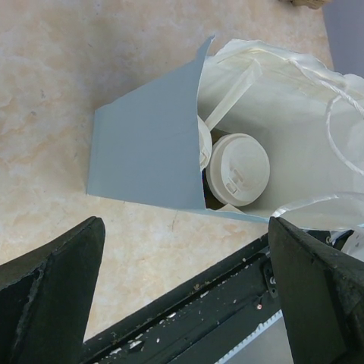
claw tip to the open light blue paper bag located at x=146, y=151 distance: 5.4 in
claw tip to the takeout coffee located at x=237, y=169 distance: 10.1 in
